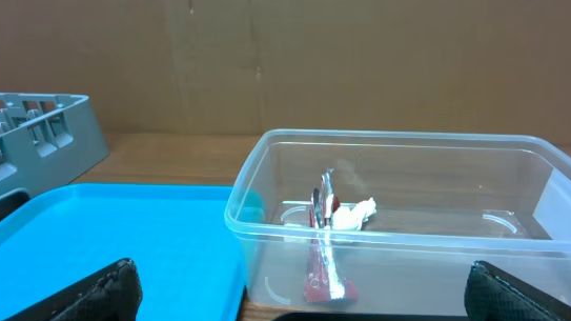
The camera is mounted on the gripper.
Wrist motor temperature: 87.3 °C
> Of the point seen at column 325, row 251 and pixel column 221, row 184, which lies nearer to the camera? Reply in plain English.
The point seen at column 325, row 251 is closer.
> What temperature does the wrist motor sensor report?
The wrist motor temperature is 87.3 °C.
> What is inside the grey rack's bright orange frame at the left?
The rack at the left has no orange frame; it is a grey, slotted one.
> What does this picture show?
A clear plastic bin holding a few small items sits on a wooden surface beside a bright blue tray and a grey rack, with black gripper fingers at the bottom edge.
